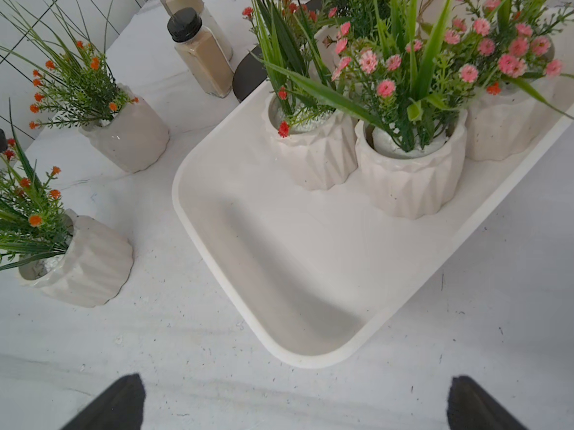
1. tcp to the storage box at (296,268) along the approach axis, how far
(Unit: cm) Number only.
20.8
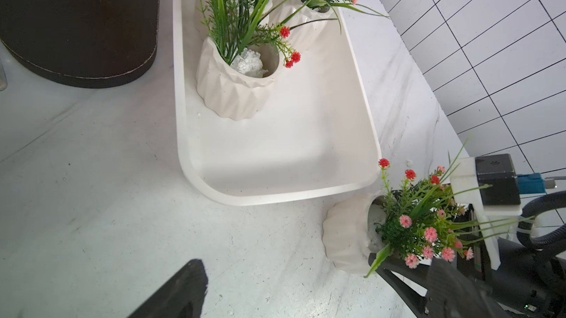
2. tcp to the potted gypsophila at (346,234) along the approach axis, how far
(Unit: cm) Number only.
13.6
